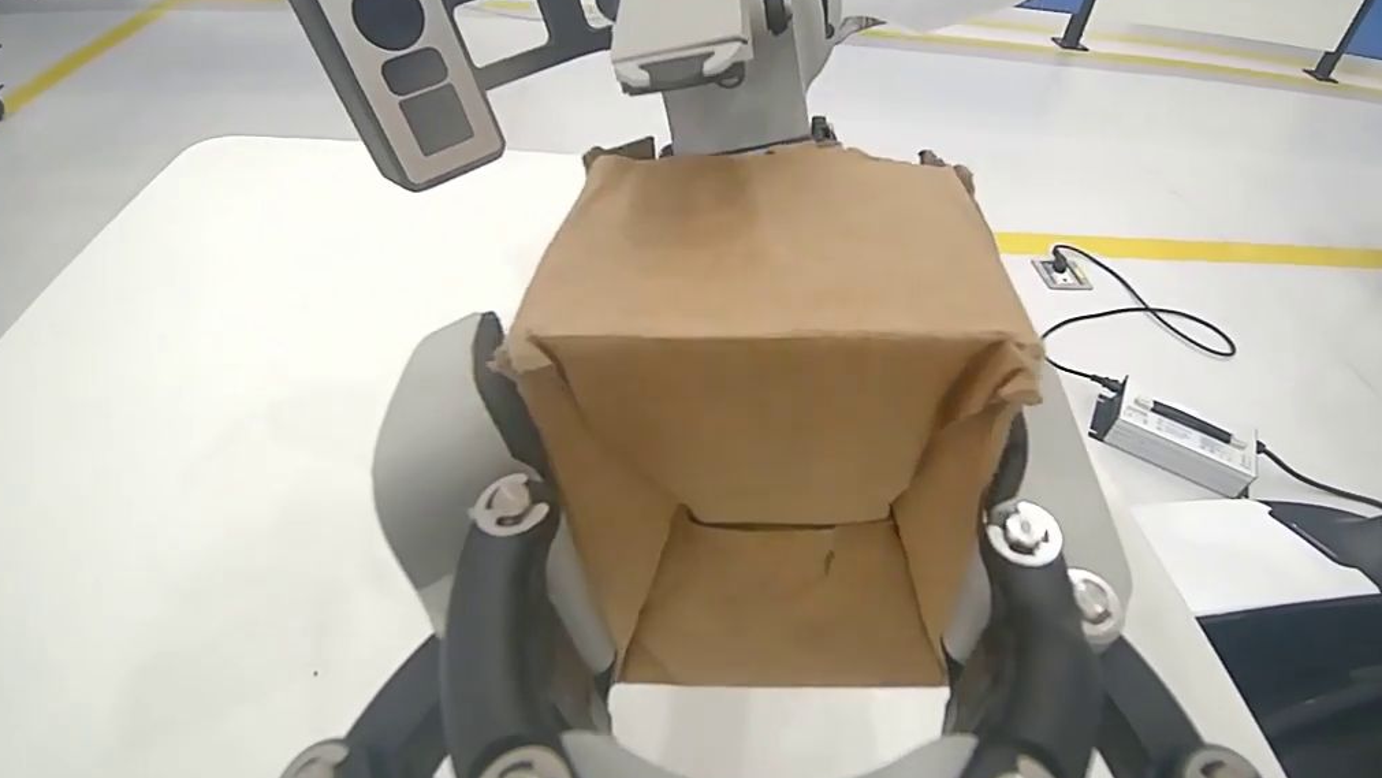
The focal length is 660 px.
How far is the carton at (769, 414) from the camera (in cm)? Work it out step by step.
Actual size ≈ 6.8 cm
Edges: (532, 414), (1016, 414)
Size in pixels = 1016 - 532 = 484 px
Distance = focal length * actual size / size in pixels = 660 * 6.8 / 484 = 9.3 cm
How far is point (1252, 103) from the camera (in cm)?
267.7
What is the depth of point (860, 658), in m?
0.114
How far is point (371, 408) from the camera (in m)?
0.322
